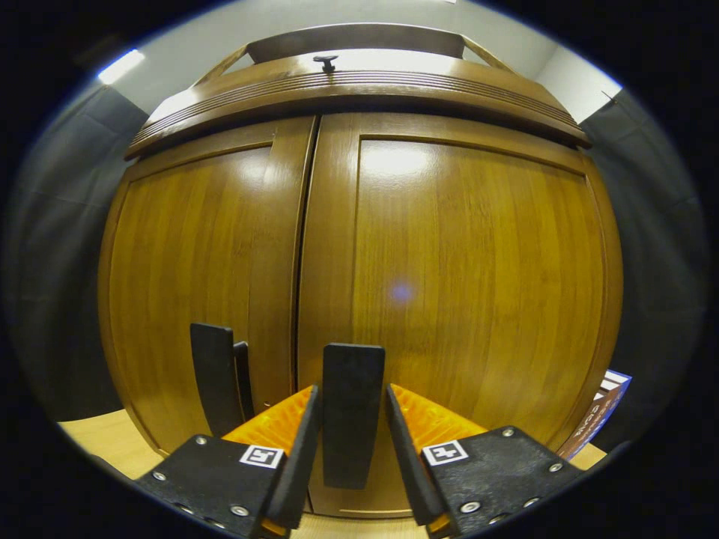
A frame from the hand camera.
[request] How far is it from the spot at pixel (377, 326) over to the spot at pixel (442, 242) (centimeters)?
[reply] 7.6
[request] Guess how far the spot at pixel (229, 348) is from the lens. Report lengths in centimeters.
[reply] 12.4
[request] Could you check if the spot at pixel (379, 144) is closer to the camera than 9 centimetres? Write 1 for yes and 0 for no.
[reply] 0
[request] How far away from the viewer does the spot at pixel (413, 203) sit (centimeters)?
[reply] 15.7
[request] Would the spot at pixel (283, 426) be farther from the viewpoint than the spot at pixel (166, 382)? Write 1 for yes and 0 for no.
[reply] 0
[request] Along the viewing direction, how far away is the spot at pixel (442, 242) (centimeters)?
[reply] 15.2
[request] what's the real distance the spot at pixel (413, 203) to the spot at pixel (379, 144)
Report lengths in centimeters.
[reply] 6.4
